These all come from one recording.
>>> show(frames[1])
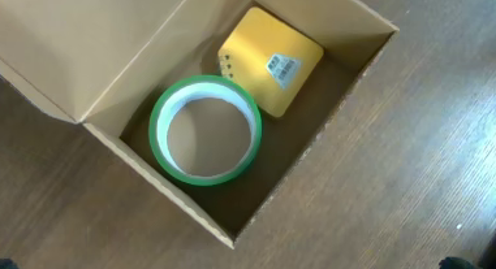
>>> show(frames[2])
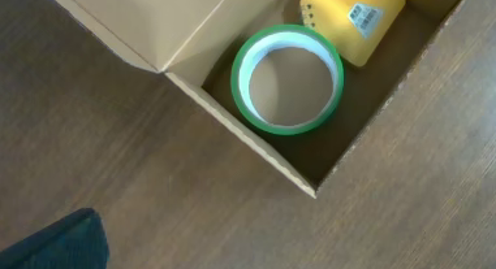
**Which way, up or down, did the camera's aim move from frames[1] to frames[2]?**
down

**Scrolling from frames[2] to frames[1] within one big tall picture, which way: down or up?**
up

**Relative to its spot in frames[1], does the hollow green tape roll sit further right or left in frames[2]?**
right

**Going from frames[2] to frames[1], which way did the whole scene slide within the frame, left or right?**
left

